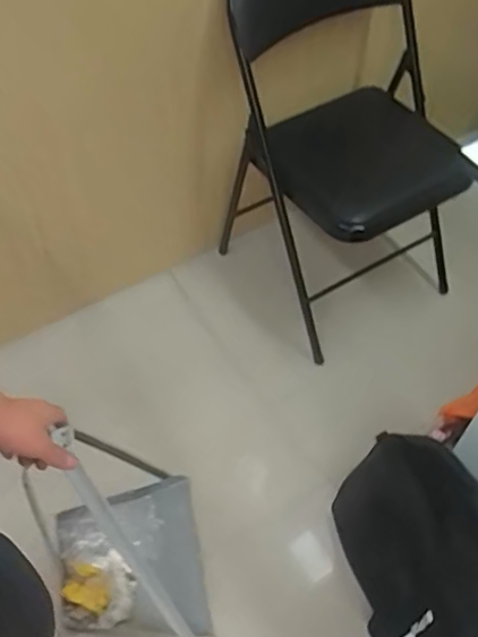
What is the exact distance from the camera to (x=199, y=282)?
1769mm

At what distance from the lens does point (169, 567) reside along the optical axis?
1152 mm

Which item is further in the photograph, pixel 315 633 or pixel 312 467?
pixel 312 467

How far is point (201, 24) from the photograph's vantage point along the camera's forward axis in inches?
55.48

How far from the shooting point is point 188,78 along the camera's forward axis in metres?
1.465

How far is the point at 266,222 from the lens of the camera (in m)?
1.716

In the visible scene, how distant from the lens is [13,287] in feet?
5.116

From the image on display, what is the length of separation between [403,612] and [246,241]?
100.4 centimetres

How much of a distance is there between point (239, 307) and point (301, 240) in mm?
257

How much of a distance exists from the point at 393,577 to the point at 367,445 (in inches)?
13.85

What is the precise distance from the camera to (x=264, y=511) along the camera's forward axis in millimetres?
1386

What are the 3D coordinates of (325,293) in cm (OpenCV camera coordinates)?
(23.1, -6.2, 177.4)

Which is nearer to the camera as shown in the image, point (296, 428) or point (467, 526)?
point (467, 526)

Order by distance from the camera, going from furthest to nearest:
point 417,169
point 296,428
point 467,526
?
point 296,428 > point 417,169 > point 467,526

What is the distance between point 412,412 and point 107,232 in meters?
0.862

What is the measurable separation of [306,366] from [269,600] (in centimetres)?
60.1

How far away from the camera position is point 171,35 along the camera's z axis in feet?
4.656

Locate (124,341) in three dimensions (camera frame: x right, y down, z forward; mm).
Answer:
(-273, 57, 1561)

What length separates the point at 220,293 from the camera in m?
1.768

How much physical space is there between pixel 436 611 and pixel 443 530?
5.36 inches

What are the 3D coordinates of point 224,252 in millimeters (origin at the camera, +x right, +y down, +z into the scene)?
(-39, -173, 1816)

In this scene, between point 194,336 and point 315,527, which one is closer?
point 315,527

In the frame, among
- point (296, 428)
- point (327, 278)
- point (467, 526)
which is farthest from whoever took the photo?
point (327, 278)
